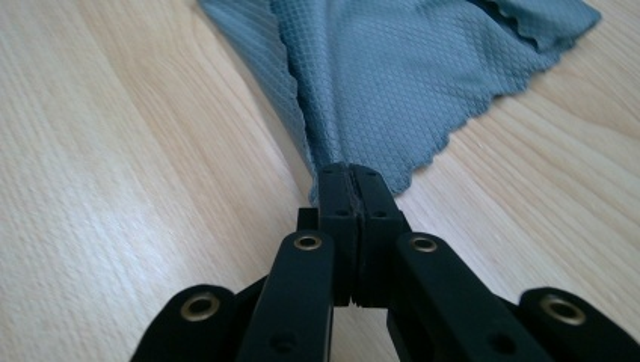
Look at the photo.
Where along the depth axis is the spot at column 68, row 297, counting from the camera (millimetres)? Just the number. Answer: 99
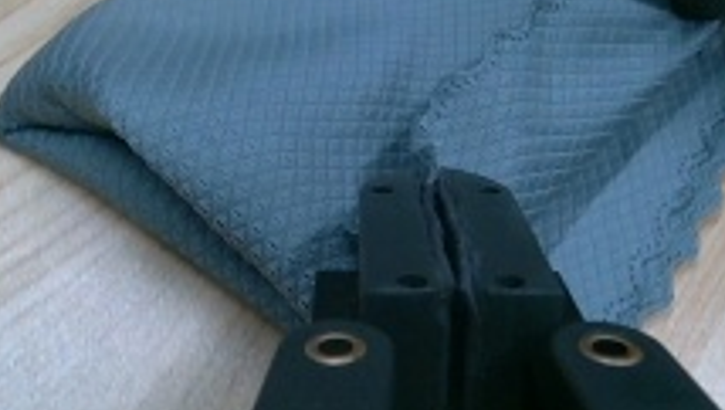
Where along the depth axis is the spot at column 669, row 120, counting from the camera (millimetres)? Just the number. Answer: 152
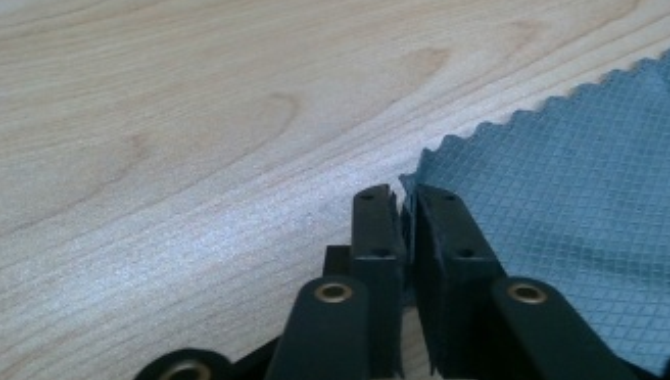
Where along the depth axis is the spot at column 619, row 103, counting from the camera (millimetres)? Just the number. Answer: 129
